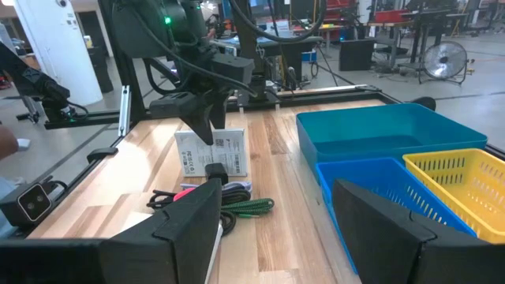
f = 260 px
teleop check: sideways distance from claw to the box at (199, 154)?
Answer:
10.7cm left
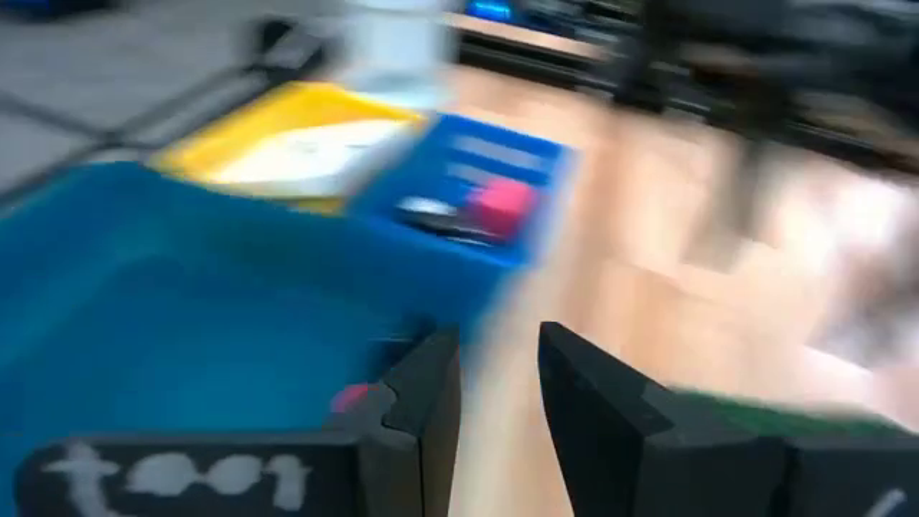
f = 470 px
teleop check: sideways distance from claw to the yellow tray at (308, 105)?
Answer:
14.2cm left
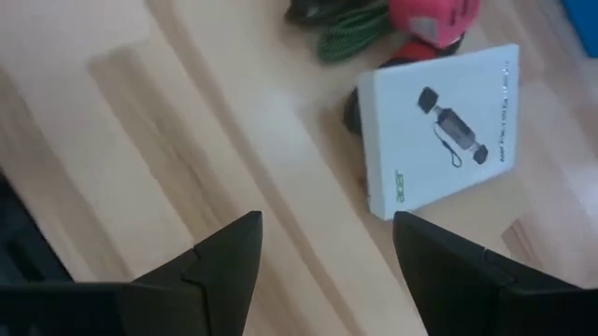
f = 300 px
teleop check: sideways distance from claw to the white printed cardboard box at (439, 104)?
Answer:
6.8cm right
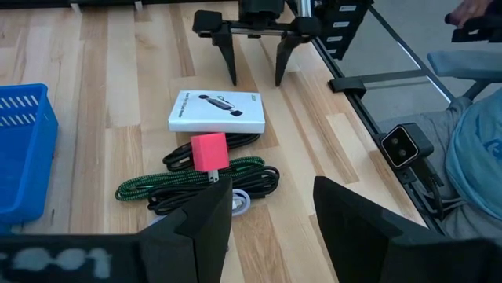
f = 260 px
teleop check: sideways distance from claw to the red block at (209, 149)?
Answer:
5.6cm left
